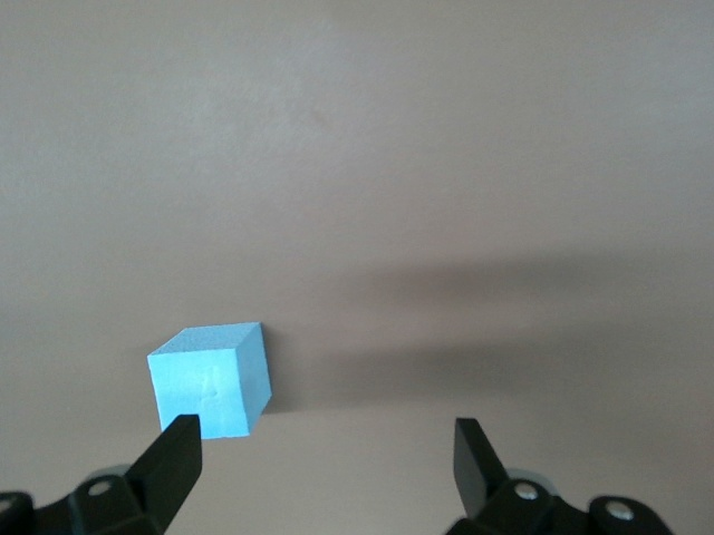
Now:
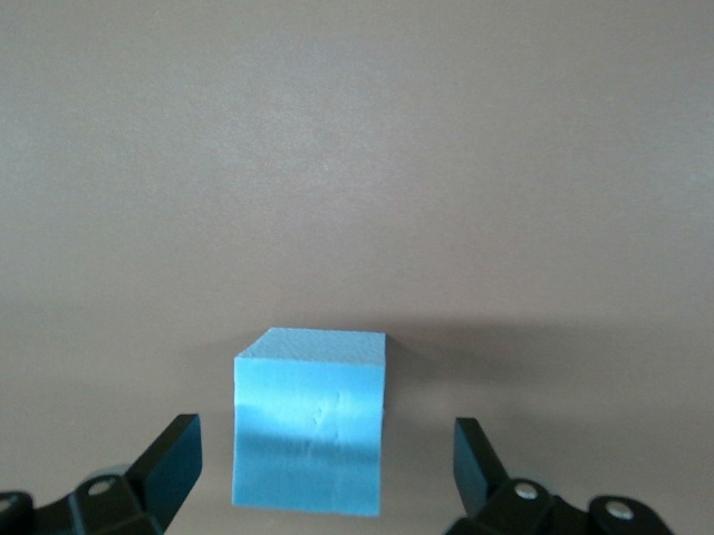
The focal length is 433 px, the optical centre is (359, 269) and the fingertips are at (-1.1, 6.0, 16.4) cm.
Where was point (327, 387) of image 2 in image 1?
[205, 371]
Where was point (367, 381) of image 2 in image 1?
[226, 363]
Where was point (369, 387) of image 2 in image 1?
[228, 367]
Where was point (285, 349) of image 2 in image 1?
[182, 344]
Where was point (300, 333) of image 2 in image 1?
[201, 330]
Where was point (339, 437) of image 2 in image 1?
[218, 409]
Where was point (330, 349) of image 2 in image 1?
[211, 340]
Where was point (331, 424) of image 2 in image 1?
[211, 399]
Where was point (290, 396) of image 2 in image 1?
[185, 380]
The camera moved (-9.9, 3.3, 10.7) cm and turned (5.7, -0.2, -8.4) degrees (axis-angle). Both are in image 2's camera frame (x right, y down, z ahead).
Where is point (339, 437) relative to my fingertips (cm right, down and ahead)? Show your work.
In image 1: (218, 409)
Lens distortion: small
With the camera's turn undone = (218, 409) rotated by (-5.7, 0.2, 8.4) degrees = (192, 435)
Parallax in x = 192 − 339 = -147 px
Pixels from centre = 192 − 359 = -167 px
Depth = (focal length × move right − pixels from centre × move ahead) ÷ parallax = (433 × (-9.9) − (-167) × 10.7) ÷ (-147) = (-4286.7 − (-1786.9)) ÷ (-147) = -2499.8 ÷ (-147) = 17.0 cm
Right of the camera = (x − centre x) × depth ÷ focal length = (339 − 359) × 17.0 ÷ 433 = -0.8 cm
Down from the camera = (y − centre y) × depth ÷ focal length = (437 − 269) × 17.0 ÷ 433 = 6.6 cm
Offset = (right, down, depth) − fingertips = (-0.8, 6.6, 17.0) − (-1.1, 6.0, 16.4) = (0.3, 0.6, 0.6) cm
Would the fingertips close on that exact spot? maybe
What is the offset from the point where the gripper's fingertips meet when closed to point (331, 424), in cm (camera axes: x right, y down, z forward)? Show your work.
In image 1: (211, 399)
Lens distortion: small
With the camera's turn undone = (211, 399) rotated by (-5.7, 0.2, 8.4) degrees = (187, 423)
Parallax in x = 187 − 331 = -144 px
Pixels from centre = 187 − 359 = -172 px
Depth = (focal length × move right − pixels from centre × move ahead) ÷ parallax = (433 × (-9.9) − (-172) × 10.7) ÷ (-144) = (-4286.7 − (-1840.4)) ÷ (-144) = -2446.3 ÷ (-144) = 17.0 cm
Right of the camera = (x − centre x) × depth ÷ focal length = (331 − 359) × 17.0 ÷ 433 = -1.1 cm
Down from the camera = (y − centre y) × depth ÷ focal length = (424 − 269) × 17.0 ÷ 433 = 6.1 cm
Offset = (right, down, depth) − fingertips = (-1.1, 6.1, 17.0) − (-1.1, 6.0, 16.4) = (0.0, 0.1, 0.6) cm
Would the fingertips close on that exact spot? maybe
